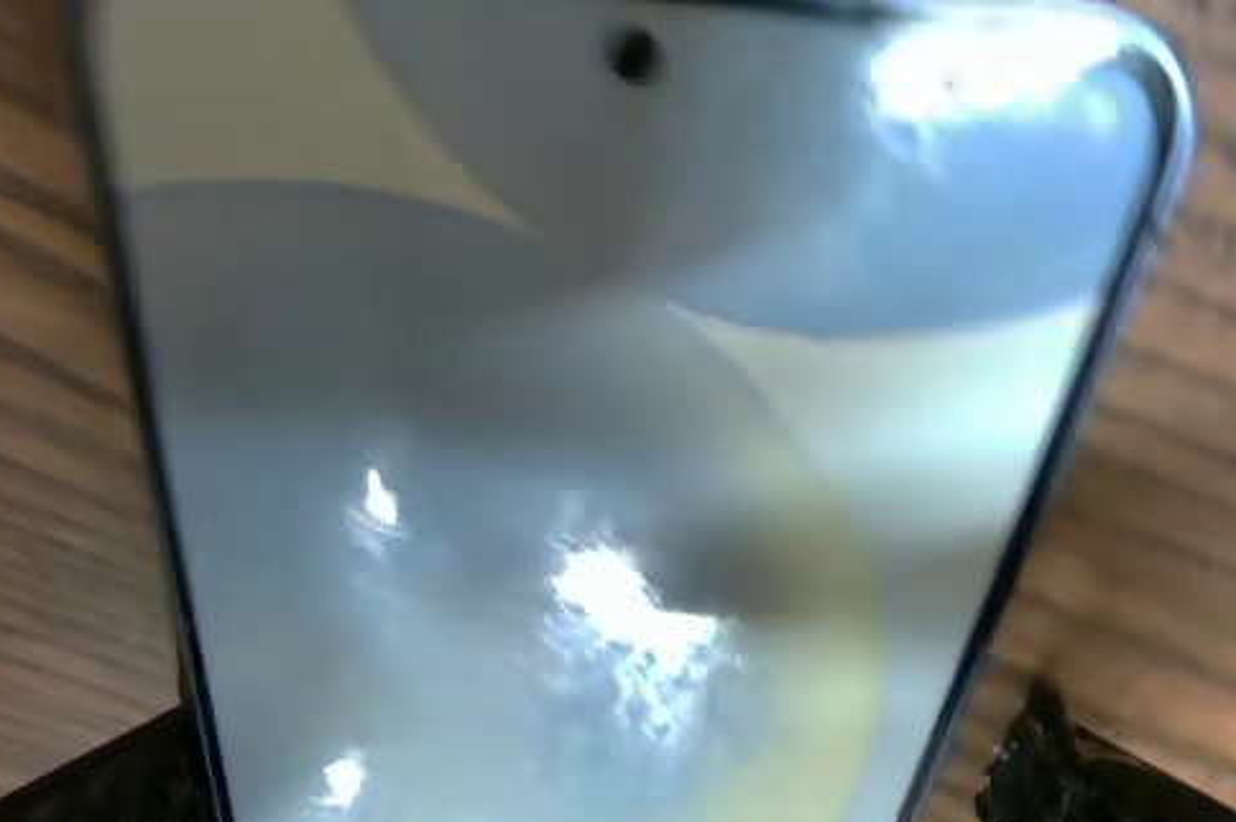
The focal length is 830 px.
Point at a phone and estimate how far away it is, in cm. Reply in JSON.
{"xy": [621, 284], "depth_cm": 6.9}
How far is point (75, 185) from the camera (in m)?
0.07
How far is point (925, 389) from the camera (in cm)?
7.3
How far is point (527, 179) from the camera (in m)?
0.07
